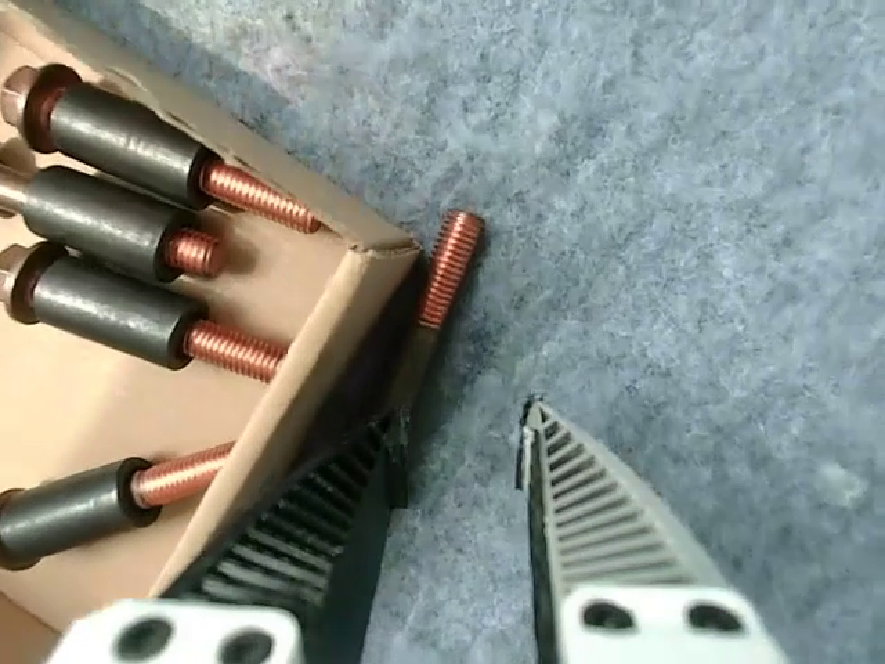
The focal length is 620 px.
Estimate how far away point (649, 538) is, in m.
0.09
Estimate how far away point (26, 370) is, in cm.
16.7
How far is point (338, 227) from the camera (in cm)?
10.3
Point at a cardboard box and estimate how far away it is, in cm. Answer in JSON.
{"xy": [85, 407], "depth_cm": 16.6}
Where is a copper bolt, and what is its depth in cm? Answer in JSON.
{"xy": [173, 480], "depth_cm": 15.3}
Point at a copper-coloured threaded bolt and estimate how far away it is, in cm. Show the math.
Pixel: (462, 231)
Opposite edges: (428, 327), (468, 212)
Apparent span = √((468 − 428)² + (327 − 212)²) = 122 px
Real span ≈ 2.8 cm
Depth = focal length × real span / apparent span = 620 × 2.8 / 122 = 14.2 cm
